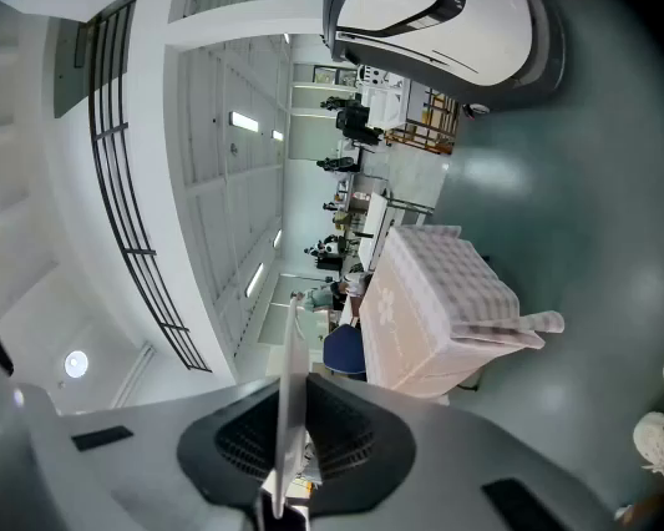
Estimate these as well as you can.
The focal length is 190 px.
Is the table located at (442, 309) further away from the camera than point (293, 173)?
no
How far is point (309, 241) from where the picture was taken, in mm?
around 5768 millimeters
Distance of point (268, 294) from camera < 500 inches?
yes
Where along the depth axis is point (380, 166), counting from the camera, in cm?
around 393.2 centimeters
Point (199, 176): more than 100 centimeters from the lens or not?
yes
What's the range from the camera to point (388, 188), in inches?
around 134.5 inches
